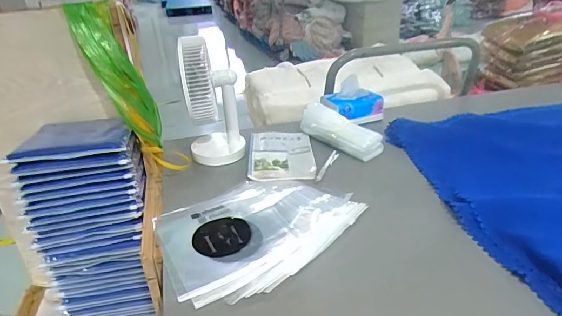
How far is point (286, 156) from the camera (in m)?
0.903
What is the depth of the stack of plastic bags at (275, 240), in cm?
70.1
